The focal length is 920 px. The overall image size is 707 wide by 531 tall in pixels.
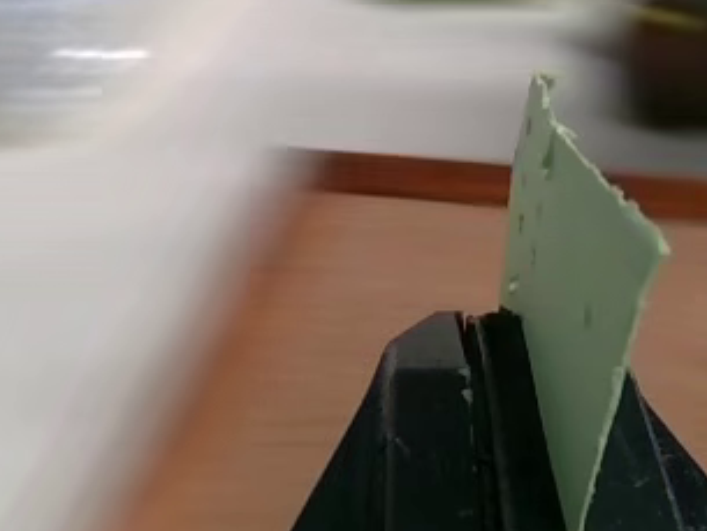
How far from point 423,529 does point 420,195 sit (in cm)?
24.3

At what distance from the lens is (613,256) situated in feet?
0.201

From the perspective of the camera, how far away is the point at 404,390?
0.244 ft

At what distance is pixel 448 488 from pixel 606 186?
24 mm

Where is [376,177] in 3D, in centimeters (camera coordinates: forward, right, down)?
(31.1, 0.8, -3.0)

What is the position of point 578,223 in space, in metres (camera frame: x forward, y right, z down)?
(0.069, 0.017, -0.003)

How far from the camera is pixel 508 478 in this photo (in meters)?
0.066

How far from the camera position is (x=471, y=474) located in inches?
2.64

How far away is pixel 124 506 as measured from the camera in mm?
230

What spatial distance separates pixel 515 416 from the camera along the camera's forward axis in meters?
0.072

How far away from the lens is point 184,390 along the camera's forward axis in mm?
253

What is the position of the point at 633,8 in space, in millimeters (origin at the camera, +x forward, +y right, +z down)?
(345, 108, -99)

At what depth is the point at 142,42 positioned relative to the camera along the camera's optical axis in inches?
16.25

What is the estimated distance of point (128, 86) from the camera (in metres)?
0.390
